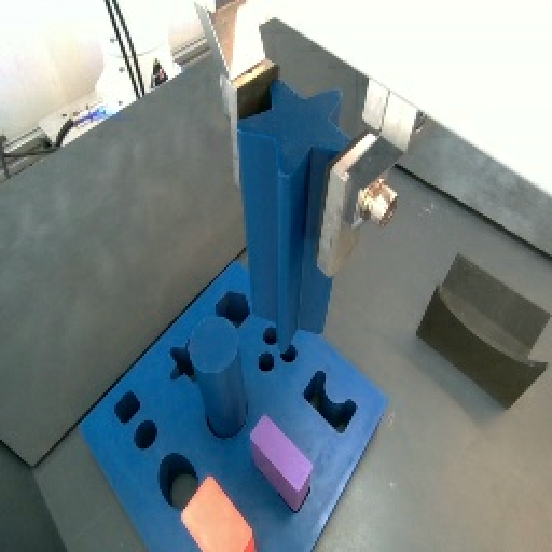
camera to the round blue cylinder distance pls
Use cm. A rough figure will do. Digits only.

27

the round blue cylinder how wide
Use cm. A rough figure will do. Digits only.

4

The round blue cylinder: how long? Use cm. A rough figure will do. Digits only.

10

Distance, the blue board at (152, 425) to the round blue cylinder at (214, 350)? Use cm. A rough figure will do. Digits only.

14

